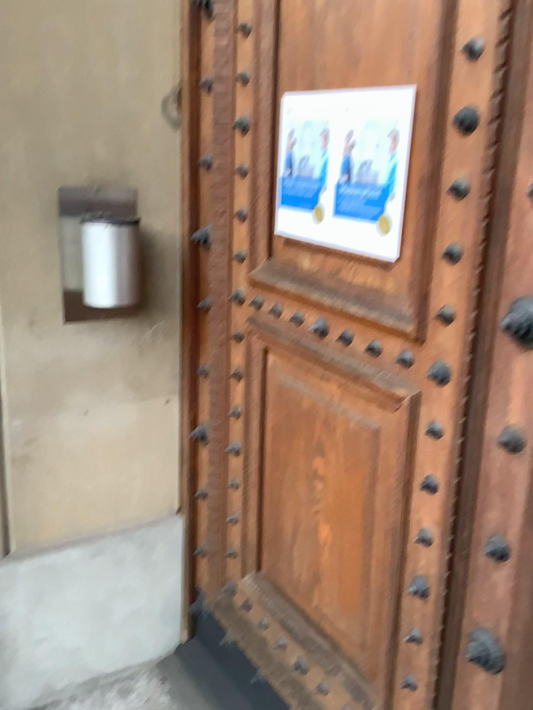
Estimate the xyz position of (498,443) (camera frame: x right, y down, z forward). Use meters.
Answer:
(0.36, 0.14, 1.14)

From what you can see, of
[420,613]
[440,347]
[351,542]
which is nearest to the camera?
[440,347]

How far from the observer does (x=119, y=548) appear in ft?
7.04

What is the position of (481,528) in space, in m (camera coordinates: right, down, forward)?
(0.35, 0.28, 1.20)

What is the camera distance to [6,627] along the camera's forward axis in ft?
6.63

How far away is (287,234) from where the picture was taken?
1627 millimetres

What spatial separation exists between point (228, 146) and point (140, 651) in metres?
1.54

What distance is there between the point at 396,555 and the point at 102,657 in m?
1.22

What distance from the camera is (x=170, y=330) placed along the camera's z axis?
6.80 ft

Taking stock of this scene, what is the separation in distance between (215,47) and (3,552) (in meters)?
1.43

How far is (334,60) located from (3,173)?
2.75 ft

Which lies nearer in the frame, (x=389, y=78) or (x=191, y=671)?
(x=389, y=78)

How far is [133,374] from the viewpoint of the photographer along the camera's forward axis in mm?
2048

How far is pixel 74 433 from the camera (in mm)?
2009

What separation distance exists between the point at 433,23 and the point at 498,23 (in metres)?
0.17

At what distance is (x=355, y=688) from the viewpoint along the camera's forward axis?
5.28ft

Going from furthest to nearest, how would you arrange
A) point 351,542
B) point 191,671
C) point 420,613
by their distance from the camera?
1. point 191,671
2. point 351,542
3. point 420,613

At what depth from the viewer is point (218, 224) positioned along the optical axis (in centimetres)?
184

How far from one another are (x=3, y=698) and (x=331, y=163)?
68.0 inches

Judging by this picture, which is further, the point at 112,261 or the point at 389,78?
the point at 112,261

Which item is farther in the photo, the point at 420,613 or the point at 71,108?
the point at 71,108

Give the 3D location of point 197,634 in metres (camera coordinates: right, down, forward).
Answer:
(-0.21, 0.86, 2.26)

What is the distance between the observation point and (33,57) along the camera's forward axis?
5.58 ft
